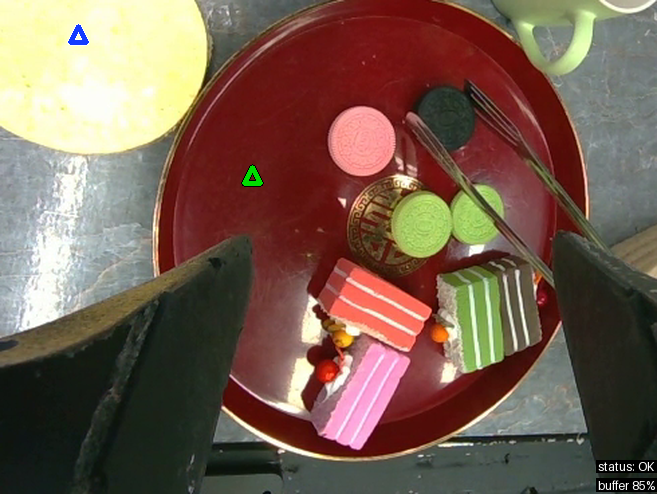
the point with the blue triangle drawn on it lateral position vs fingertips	left: 0.150 metres
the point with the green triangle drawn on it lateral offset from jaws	left: 0.091 metres
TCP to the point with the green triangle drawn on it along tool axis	0.125 metres
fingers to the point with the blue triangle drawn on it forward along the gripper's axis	0.125 metres
